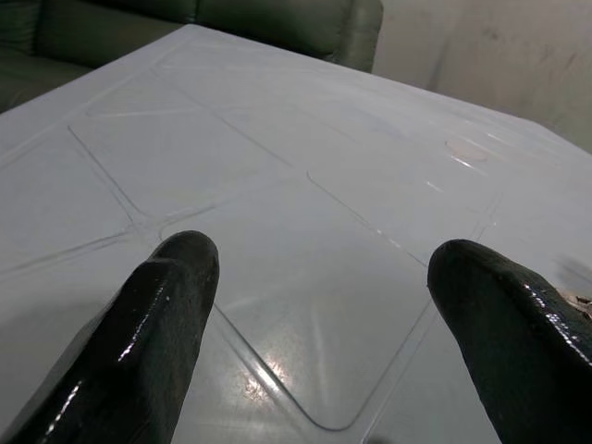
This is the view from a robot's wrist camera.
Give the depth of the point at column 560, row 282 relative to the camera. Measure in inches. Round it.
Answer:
8 inches
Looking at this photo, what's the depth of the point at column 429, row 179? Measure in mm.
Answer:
306 millimeters
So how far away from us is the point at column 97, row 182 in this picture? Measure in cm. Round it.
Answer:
17 centimeters
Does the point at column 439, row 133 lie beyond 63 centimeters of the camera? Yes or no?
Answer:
no
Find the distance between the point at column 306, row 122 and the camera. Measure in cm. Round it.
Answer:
35 centimeters
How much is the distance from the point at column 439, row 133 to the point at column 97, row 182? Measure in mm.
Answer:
409 millimeters
